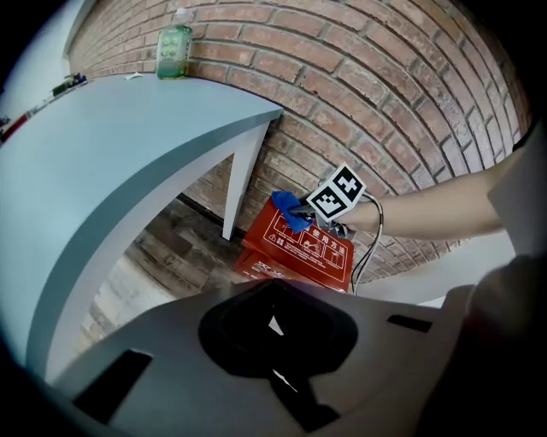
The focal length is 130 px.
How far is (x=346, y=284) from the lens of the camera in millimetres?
348

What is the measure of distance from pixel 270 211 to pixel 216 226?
60.6 centimetres

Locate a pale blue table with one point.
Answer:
(103, 153)

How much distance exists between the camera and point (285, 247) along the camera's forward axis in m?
0.34

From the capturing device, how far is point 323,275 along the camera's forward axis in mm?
340

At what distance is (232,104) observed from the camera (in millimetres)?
168

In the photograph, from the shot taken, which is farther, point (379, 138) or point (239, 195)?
point (239, 195)

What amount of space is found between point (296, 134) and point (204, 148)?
0.27 m

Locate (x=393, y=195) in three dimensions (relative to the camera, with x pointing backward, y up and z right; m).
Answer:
(-0.304, 0.069, 0.360)

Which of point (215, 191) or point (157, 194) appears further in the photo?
point (215, 191)

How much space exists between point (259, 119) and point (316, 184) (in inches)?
10.31

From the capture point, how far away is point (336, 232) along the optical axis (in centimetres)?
28.5

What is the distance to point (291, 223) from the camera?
35.3 centimetres

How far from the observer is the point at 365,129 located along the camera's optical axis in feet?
0.75

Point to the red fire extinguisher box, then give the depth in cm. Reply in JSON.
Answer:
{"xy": [299, 247], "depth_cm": 35.2}

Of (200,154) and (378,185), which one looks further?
(378,185)

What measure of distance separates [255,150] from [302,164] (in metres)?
0.14

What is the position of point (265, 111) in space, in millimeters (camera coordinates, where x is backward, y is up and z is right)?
(-194, 193, -15)

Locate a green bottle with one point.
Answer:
(173, 47)

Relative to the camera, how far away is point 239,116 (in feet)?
0.48
